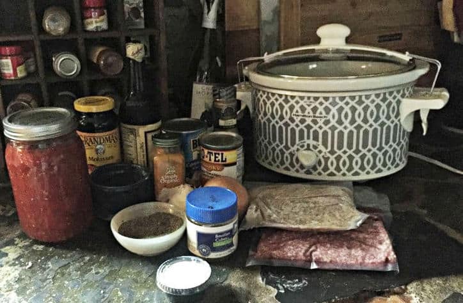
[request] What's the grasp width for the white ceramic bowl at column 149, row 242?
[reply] Around 0.103 m.
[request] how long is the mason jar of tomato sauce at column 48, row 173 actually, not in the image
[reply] Around 0.188 m.
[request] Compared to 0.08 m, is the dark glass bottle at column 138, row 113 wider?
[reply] No.
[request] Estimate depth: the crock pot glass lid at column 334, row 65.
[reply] Around 1.278 m.
